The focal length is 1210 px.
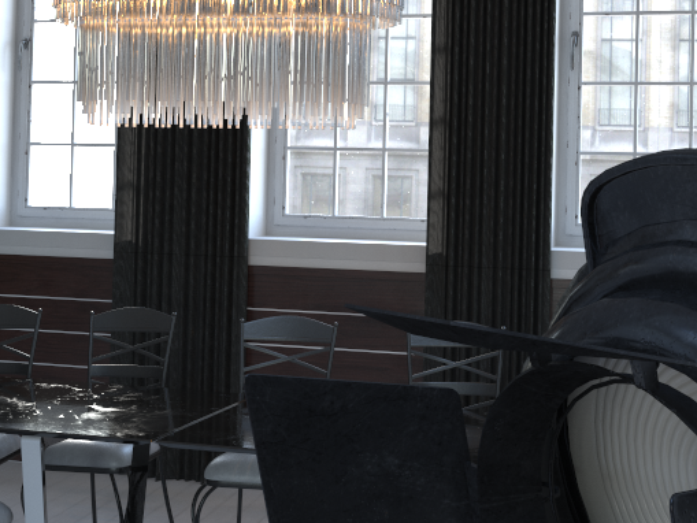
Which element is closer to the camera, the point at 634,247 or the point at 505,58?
the point at 634,247

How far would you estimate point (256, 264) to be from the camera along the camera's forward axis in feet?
20.0

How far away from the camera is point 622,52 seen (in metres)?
5.83

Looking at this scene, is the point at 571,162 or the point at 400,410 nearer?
the point at 400,410

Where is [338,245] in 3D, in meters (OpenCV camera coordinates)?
(-0.05, -0.08, 5.96)

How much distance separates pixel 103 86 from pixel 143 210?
6.68 feet

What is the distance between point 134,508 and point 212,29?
1.85m

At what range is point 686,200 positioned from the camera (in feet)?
2.00

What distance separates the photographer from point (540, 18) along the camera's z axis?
552 cm

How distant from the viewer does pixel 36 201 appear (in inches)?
271

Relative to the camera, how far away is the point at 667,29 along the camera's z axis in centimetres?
575

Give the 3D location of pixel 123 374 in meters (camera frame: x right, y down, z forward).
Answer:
(-0.94, 0.47, 5.20)

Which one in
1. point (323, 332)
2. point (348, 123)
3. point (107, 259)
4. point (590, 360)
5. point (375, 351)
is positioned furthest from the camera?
point (107, 259)

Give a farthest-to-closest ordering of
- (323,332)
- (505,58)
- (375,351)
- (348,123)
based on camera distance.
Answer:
(375,351) > (505,58) > (323,332) > (348,123)

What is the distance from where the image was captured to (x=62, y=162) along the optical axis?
6826 millimetres

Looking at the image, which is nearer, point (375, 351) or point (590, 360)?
point (590, 360)

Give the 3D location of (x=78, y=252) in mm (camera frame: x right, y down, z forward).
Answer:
(-1398, -52, 6411)

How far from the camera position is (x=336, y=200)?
6.32 metres

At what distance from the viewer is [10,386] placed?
4.74 metres

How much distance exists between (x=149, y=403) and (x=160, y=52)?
4.15 ft

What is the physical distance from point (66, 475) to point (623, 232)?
5.95 meters

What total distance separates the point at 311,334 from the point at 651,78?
7.09ft

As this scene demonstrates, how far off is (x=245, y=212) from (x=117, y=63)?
1988mm
